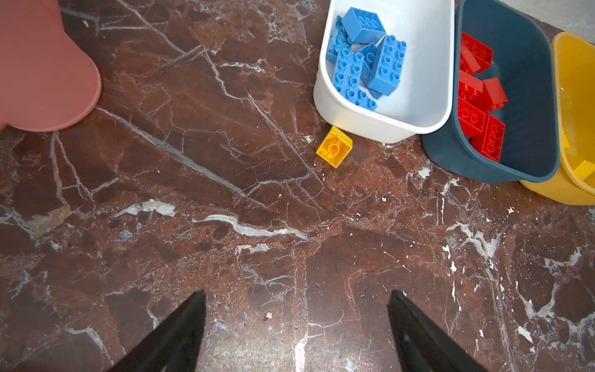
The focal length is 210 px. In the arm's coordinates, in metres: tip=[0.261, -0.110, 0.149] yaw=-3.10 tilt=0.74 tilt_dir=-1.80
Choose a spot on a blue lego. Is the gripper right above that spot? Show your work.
Blue lego: at (383, 81)
Going straight down, the gripper lands at: (264, 265)
Gap right in the picture ≈ 0.130 m
Gap up in the picture ≈ 0.201 m
Picture right, in the arm's axes = (cos(yaw), sin(yaw)) = (cos(-3.10), sin(-3.10)) = (-0.999, -0.042)
Picture up, in the arm's axes = (-sin(yaw), cos(yaw)) = (0.042, -0.999)
Move = gap right * picture right + gap up * picture up = 0.130 * (-0.999, -0.042) + 0.201 * (0.042, -0.999) = (-0.121, -0.206) m
New position = tip + move = (0.261, -0.110) + (-0.121, -0.206) = (0.140, -0.316) m
Length of the move = sqrt((-0.121)^2 + (-0.206)^2) = 0.239 m
Lined up (within 0.02 m)? 0.239 >= 0.02, so no
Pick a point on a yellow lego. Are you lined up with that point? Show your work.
Yellow lego: at (335, 148)
Going straight down, the gripper lands at: (264, 265)
Gap right in the picture ≈ 0.079 m
Gap up in the picture ≈ 0.128 m
Picture right, in the arm's axes = (cos(yaw), sin(yaw)) = (cos(-3.10), sin(-3.10)) = (-0.999, -0.042)
Picture up, in the arm's axes = (-sin(yaw), cos(yaw)) = (0.042, -0.999)
Move = gap right * picture right + gap up * picture up = 0.079 * (-0.999, -0.042) + 0.128 * (0.042, -0.999) = (-0.074, -0.131) m
New position = tip + move = (0.261, -0.110) + (-0.074, -0.131) = (0.187, -0.241) m
Length of the move = sqrt((-0.074)^2 + (-0.131)^2) = 0.150 m
Lined up (within 0.02 m)? 0.150 >= 0.02, so no
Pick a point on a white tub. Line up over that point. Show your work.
White tub: at (414, 111)
Going straight down, the gripper lands at: (264, 265)
Gap right in the picture ≈ 0.197 m
Gap up in the picture ≈ 0.188 m
Picture right, in the arm's axes = (cos(yaw), sin(yaw)) = (cos(-3.10), sin(-3.10)) = (-0.999, -0.042)
Picture up, in the arm's axes = (-sin(yaw), cos(yaw)) = (0.042, -0.999)
Move = gap right * picture right + gap up * picture up = 0.197 * (-0.999, -0.042) + 0.188 * (0.042, -0.999) = (-0.189, -0.196) m
New position = tip + move = (0.261, -0.110) + (-0.189, -0.196) = (0.072, -0.306) m
Length of the move = sqrt((-0.189)^2 + (-0.196)^2) = 0.272 m
Lined up to begin with (within 0.02 m)? 0.272 >= 0.02, so no
